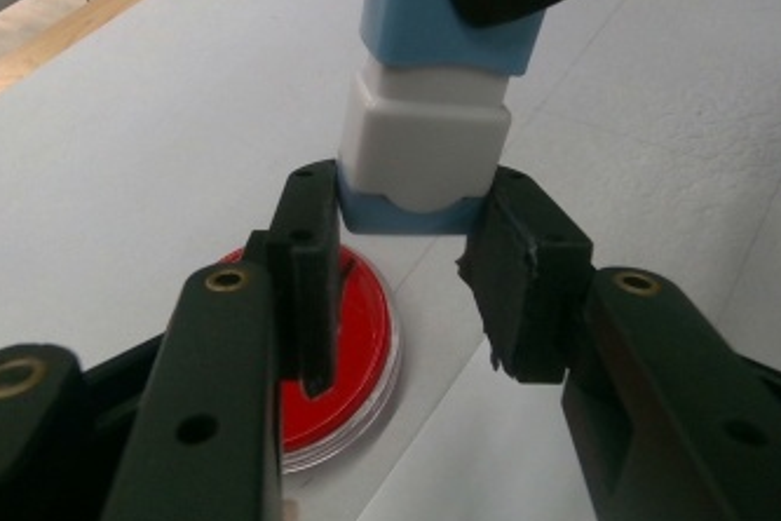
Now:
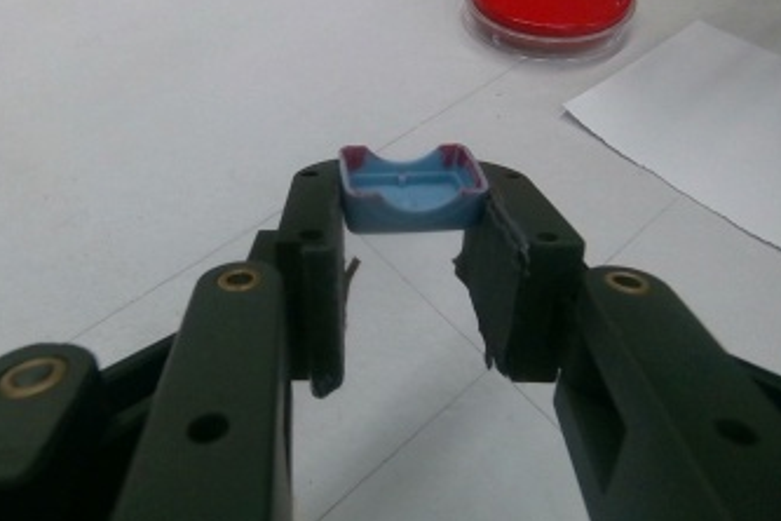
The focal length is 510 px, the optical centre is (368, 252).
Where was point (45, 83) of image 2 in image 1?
out of view
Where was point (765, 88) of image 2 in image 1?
hidden
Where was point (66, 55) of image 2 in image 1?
out of view
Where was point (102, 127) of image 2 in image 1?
out of view
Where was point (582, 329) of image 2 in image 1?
on the gripper
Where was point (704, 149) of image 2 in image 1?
out of view
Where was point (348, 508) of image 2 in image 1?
out of view
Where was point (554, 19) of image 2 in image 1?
hidden
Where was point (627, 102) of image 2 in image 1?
out of view
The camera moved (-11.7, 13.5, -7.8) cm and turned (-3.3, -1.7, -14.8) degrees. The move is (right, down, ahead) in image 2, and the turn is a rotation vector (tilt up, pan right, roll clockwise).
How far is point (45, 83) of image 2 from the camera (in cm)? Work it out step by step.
Match in image 1: out of view, so can't triangulate
Estimated depth: about 23.6 cm
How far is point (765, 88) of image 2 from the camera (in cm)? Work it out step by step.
Match in image 1: hidden, so can't triangulate
Estimated depth: about 21.4 cm
